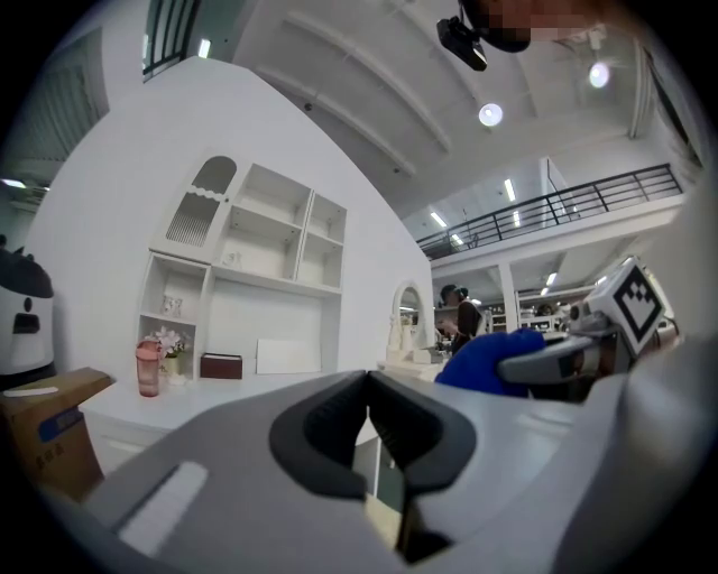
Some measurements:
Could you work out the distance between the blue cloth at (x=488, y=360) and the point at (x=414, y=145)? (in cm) 593.7 centimetres
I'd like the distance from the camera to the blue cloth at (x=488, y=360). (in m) 0.132 metres
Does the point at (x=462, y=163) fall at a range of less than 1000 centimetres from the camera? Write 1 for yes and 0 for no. 1
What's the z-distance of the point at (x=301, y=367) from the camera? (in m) 0.962 metres
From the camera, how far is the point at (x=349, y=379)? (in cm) 9.4 centimetres
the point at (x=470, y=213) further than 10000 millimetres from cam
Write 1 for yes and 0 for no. 0
